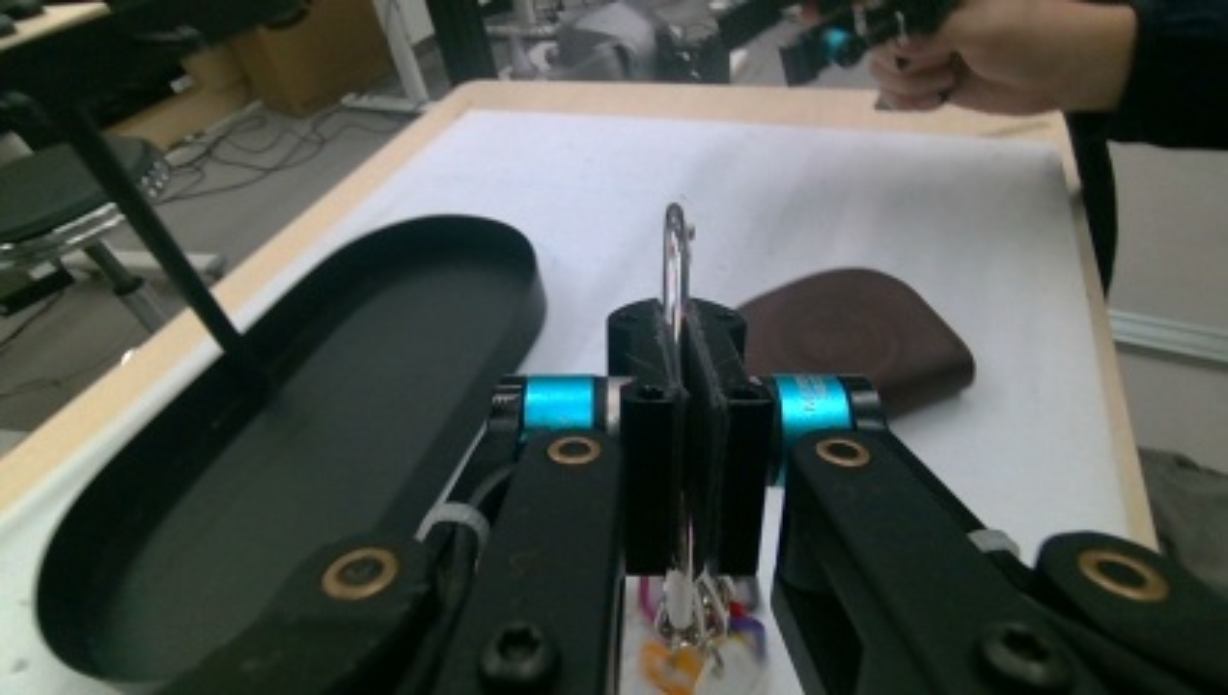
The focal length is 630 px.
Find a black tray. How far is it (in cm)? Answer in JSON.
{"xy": [253, 476], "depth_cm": 32.0}
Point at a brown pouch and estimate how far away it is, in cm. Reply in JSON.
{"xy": [847, 322], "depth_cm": 30.3}
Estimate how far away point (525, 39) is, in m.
2.346
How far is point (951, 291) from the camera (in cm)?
35.1
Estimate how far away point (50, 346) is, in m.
1.530
